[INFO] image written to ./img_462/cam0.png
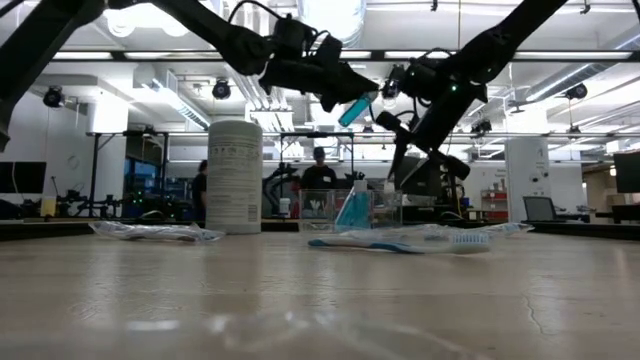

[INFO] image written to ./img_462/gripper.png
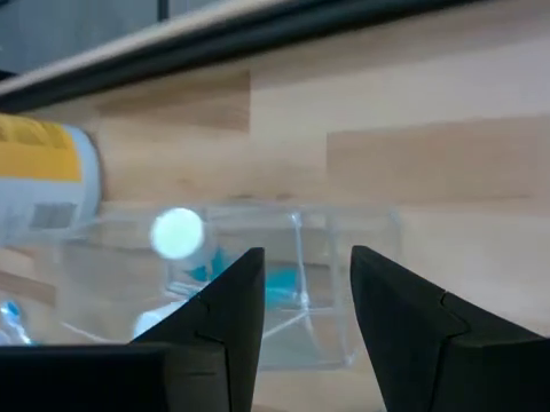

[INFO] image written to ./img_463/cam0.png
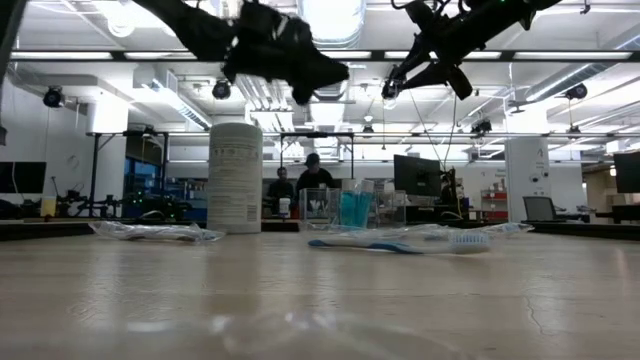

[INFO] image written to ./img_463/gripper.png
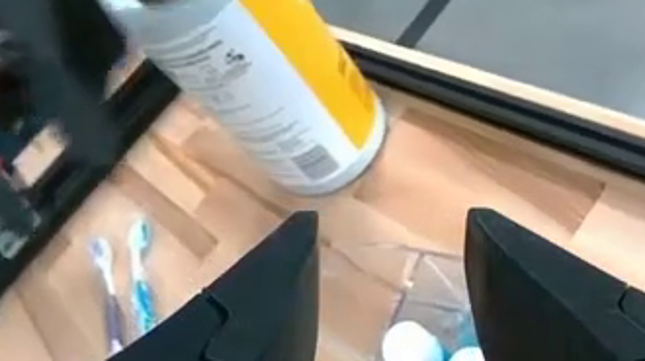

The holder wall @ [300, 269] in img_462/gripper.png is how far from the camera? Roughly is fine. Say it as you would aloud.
twenty-two centimetres
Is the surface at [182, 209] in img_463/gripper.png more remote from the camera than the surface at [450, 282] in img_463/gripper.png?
yes
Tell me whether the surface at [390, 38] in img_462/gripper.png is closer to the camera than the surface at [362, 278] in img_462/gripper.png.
no
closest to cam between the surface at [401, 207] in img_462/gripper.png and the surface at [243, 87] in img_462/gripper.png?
the surface at [401, 207] in img_462/gripper.png
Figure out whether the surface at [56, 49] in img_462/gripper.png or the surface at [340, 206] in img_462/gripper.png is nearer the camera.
the surface at [340, 206] in img_462/gripper.png
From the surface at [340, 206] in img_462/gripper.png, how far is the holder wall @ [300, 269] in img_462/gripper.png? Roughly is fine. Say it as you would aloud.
five centimetres
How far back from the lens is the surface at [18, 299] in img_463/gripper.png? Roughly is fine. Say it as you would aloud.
sixty-three centimetres
